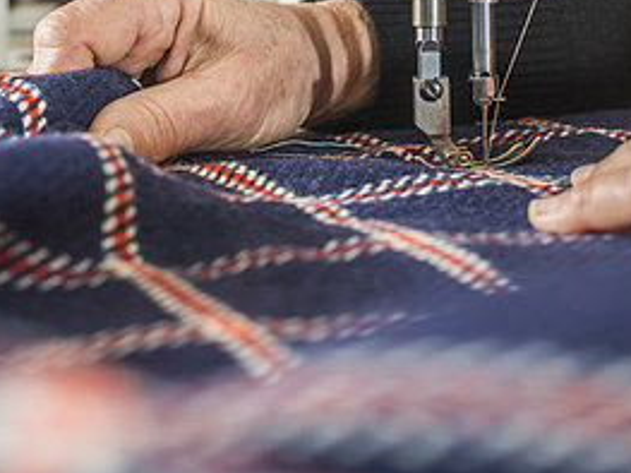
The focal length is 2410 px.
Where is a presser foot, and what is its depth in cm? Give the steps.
Position in the image: (476, 159)
Endpoints: (421, 157), (533, 150)
Size in pixels = sqrt((533 - 421)**2 + (157 - 150)**2) = 112 px
Physical size ~ 3.6 cm
Depth = focal length * physical size / size in pixels = 2410 * 3.6 / 112 = 77.5 cm
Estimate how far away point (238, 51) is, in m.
0.814
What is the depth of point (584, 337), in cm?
55.5
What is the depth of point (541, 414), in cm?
52.9
